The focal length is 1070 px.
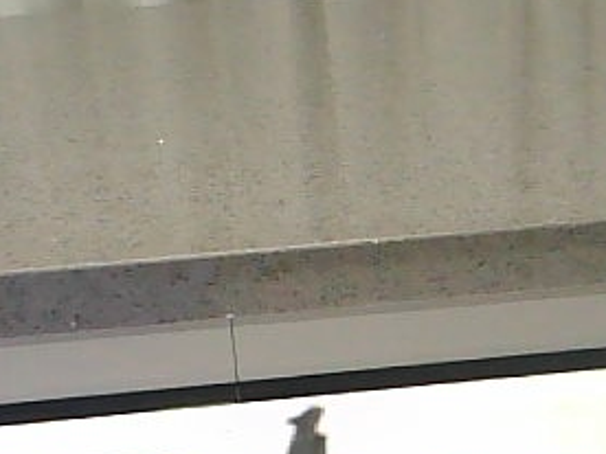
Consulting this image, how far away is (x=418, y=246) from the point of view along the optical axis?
572 millimetres

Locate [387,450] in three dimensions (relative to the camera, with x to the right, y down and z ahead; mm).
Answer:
(44, 116, 551)

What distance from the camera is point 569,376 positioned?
60.5 centimetres

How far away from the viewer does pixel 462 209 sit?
1.971ft

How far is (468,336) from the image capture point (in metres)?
0.602

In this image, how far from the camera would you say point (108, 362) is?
582mm

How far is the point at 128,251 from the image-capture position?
0.576 meters

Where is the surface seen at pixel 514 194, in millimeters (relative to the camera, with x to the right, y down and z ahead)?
(121, -18, 618)

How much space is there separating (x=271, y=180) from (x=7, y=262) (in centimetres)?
17.1

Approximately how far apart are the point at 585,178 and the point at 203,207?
22.2 centimetres

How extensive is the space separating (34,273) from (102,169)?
0.149m

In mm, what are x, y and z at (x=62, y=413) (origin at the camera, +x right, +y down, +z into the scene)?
(-134, 104, 592)

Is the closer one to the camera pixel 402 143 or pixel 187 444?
pixel 187 444

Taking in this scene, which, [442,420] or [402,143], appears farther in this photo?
[402,143]

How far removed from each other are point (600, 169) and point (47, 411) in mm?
348

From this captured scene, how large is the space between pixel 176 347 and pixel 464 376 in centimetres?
16.5

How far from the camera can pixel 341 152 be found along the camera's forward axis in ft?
2.288

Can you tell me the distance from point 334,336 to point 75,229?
0.518ft

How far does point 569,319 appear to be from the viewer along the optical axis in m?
0.604

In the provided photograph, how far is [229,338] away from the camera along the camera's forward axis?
0.584 meters
